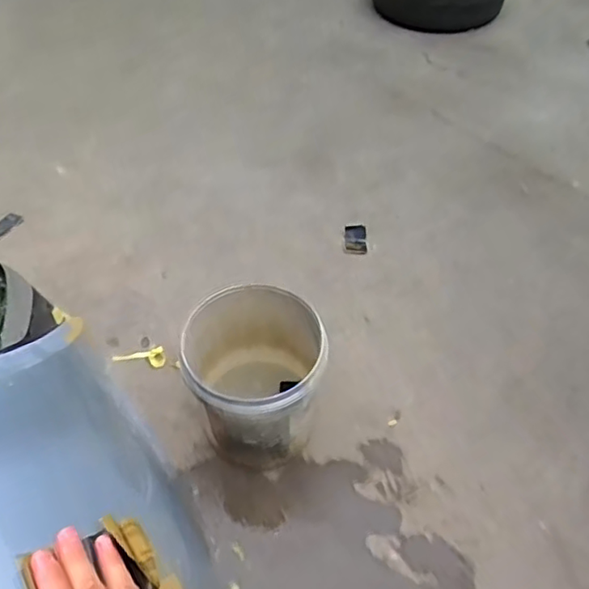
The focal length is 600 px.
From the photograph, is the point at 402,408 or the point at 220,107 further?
the point at 220,107

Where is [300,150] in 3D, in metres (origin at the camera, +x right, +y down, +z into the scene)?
(0.022, -0.525, 2.188)

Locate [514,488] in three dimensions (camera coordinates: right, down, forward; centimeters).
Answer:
(50.4, 44.3, 137.8)

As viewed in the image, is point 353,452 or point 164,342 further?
point 164,342

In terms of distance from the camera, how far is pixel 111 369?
62.56 inches

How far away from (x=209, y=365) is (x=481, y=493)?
2.263 ft

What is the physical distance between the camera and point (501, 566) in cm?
127.3

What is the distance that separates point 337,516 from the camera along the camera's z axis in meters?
1.323

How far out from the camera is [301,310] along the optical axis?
4.437 ft

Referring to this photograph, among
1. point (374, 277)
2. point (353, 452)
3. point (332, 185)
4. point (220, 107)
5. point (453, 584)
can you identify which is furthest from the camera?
point (220, 107)

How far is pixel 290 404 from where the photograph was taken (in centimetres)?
120.1

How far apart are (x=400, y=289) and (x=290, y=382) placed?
1.824ft

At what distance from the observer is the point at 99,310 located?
5.461 ft

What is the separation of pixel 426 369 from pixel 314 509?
1.544 ft

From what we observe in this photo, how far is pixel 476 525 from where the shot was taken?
133.2cm

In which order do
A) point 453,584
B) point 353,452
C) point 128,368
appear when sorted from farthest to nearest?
point 128,368
point 353,452
point 453,584

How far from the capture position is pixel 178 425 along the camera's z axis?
1.481m

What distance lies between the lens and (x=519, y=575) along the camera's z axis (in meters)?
1.259

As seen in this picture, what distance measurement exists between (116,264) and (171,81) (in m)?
0.972

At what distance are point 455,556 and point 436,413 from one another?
339mm

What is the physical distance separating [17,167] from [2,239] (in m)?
0.390

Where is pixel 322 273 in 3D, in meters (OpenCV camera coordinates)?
(0.080, -0.059, 1.731)
